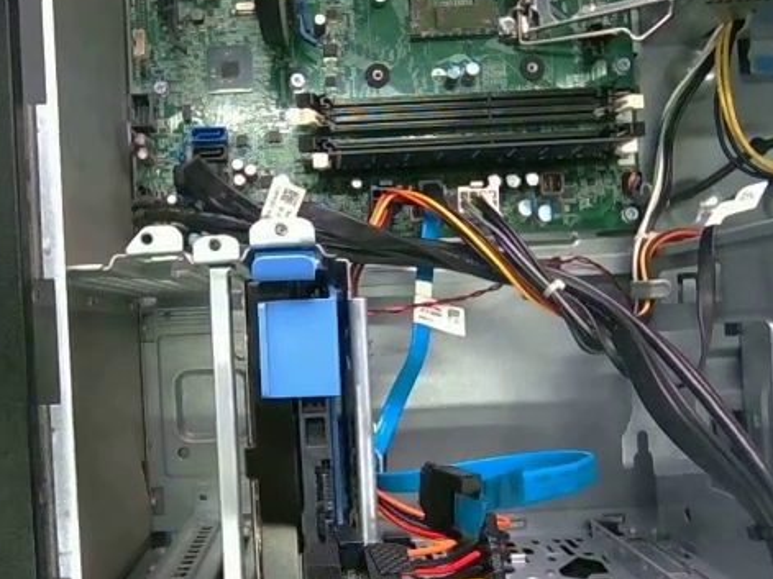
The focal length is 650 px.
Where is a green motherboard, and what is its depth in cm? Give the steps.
Pixel: (401, 5)
Opposite edges: (130, 77), (634, 77)
Span in the image = 634 - 130 = 504 px
Real span ~ 24.4 cm
Distance from the camera = focal length * real span / span in the image = 650 * 24.4 / 504 = 31.5 cm
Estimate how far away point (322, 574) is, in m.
0.165
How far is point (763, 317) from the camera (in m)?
0.231
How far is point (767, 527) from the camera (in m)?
0.198
